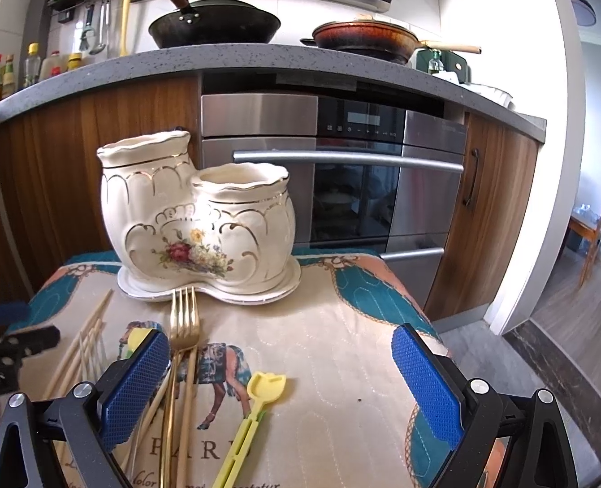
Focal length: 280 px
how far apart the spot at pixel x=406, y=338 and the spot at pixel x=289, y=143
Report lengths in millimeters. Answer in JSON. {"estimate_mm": 423}
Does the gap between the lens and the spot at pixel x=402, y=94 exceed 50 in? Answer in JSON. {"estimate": false}
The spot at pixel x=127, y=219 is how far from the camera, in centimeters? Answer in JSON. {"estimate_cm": 18.1}
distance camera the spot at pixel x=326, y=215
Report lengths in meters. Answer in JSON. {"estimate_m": 0.545}
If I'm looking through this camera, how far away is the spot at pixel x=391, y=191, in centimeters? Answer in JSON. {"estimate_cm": 56.1}
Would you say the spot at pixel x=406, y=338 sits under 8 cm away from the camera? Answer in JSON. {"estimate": false}
